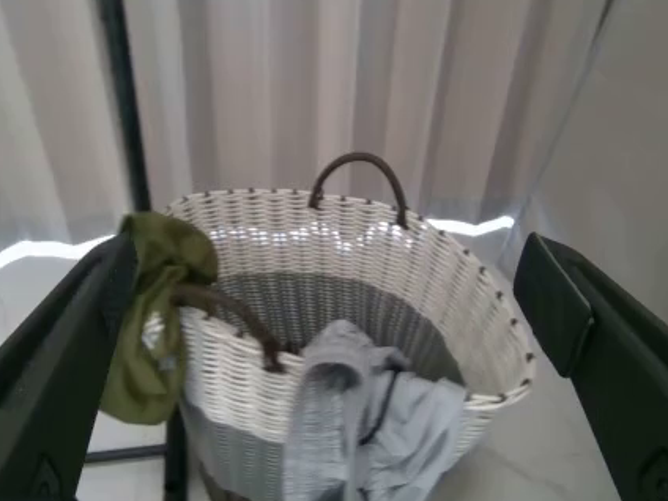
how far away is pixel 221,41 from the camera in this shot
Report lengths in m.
1.188 metres

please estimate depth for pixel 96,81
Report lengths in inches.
45.8 inches

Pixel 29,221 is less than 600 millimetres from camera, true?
no

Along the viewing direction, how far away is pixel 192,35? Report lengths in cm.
115.4 centimetres

